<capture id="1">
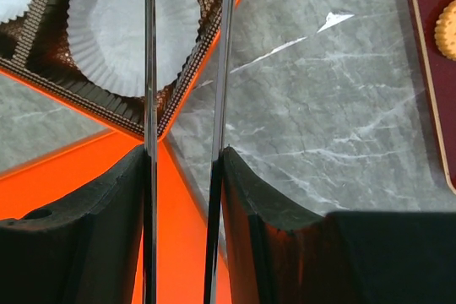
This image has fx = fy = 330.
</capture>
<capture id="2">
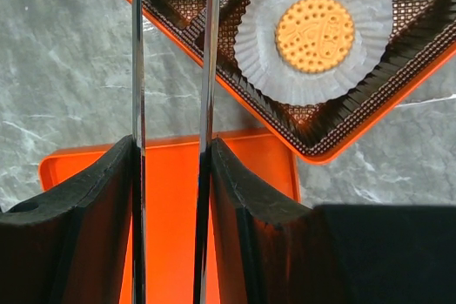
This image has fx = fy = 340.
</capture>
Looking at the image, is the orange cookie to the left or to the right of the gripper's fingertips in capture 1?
right
